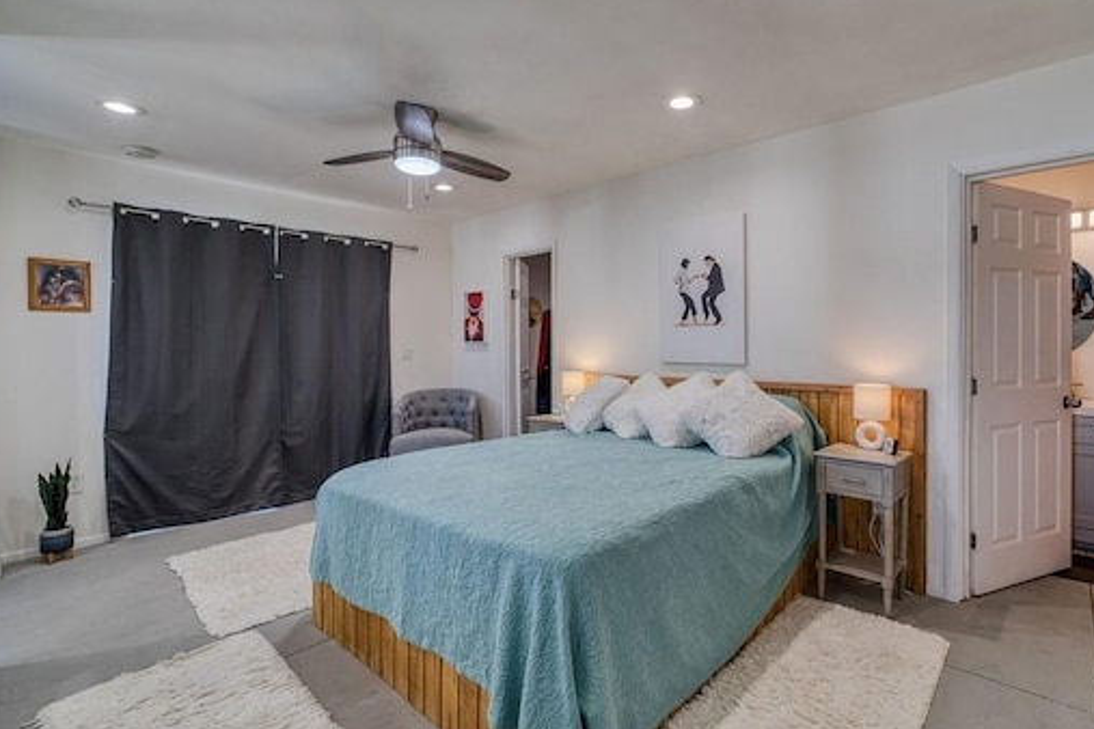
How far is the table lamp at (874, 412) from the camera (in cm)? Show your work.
Opposite edges: (873, 383), (873, 450)
Real size ≈ 35.9 cm
Size in pixels = 450 − 383 = 67 px
Focal length ≈ 550 px
Depth = focal length × real size / size in pixels = 550 × 35.9 / 67 = 294.7 cm
